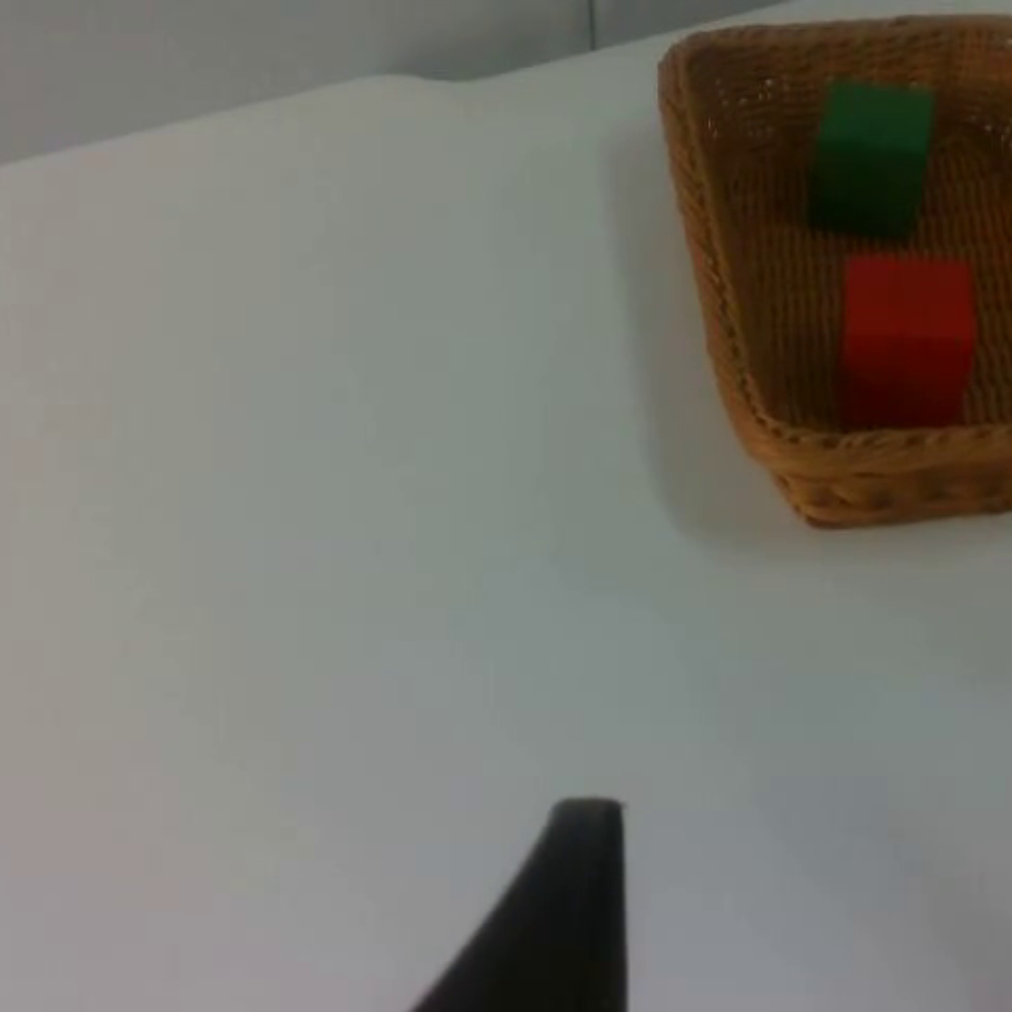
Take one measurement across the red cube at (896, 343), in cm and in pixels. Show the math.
Physical size ≈ 4.9 cm
Edge pixels: (843, 340), (972, 348)
Size in pixels = sqrt((972 - 843)^2 + (348 - 340)^2) = 129 px
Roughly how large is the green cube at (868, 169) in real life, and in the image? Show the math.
Physical size ≈ 6.5 cm
Edge pixels: (861, 232), (879, 88)
Size in pixels = sqrt((879 - 861)^2 + (232 - 88)^2) = 145 px
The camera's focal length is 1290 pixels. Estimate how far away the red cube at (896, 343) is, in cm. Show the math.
Distance from the camera = focal length * physical size / size in pixels = 1290 * 4.9 / 129 = 49.0 cm
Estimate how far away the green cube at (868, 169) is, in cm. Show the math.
Distance from the camera = focal length * physical size / size in pixels = 1290 * 6.5 / 145 = 57.8 cm
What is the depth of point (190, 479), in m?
0.53
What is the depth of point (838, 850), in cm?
42.4
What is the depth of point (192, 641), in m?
0.48
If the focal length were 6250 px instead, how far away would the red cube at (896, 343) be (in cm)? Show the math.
Distance from the camera = focal length * physical size / size in pixels = 6250 * 4.9 / 129 = 237.4 cm
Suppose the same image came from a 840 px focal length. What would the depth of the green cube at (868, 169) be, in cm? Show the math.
Distance from the camera = focal length * physical size / size in pixels = 840 * 6.5 / 145 = 37.7 cm
